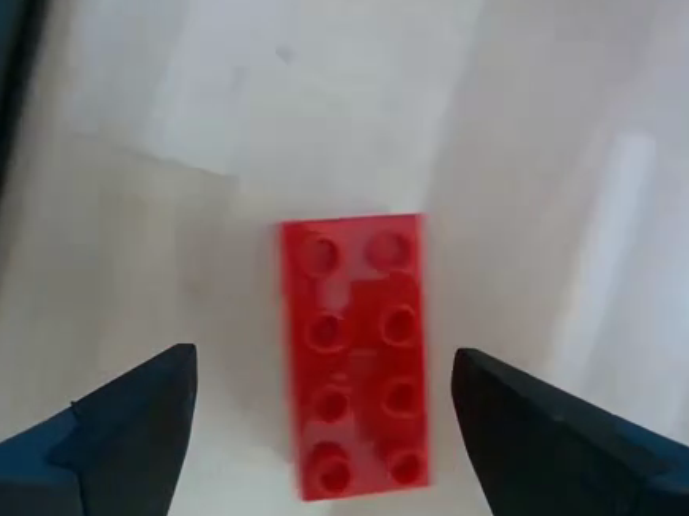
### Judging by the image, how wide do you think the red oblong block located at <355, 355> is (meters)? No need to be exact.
0.03 m

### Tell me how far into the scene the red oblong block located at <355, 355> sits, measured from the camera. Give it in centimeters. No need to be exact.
12 cm

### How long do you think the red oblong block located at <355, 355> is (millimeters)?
64 mm

